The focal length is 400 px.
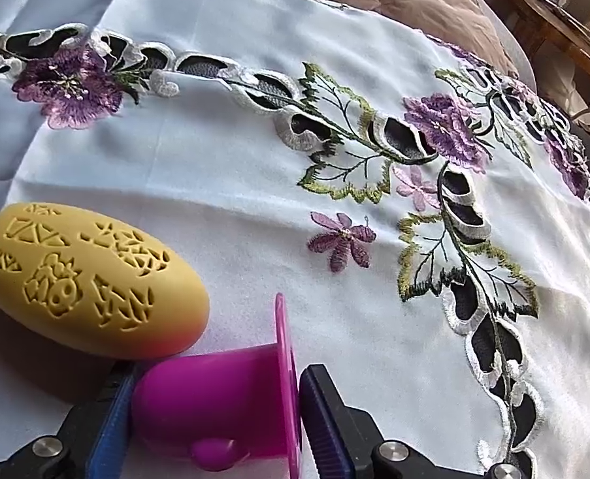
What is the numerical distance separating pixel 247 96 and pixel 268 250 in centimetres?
8.2

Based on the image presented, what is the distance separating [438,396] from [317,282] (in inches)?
2.62

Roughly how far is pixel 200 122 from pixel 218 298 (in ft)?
0.266

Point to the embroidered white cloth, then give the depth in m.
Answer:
(223,168), 0.159 m

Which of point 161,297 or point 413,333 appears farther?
point 413,333

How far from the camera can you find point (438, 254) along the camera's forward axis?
17.6 centimetres

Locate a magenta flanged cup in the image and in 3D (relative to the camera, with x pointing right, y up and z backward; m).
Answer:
(223, 398), at (-0.016, -0.038, -0.090)

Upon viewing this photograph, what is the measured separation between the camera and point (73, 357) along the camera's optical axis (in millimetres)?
105

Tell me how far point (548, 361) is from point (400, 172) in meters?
0.125

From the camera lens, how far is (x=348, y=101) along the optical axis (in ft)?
0.683

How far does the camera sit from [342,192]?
0.570ft

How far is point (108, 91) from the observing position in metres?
0.161

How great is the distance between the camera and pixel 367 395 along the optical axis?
0.134 m

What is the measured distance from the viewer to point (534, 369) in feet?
0.545

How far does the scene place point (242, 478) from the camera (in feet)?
0.347

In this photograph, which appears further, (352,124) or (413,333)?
(352,124)

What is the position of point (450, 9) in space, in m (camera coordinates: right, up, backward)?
(0.181, 0.249, -0.364)

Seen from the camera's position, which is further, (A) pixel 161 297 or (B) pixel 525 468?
(B) pixel 525 468

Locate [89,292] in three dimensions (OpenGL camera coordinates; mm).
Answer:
(-54, -14, -95)
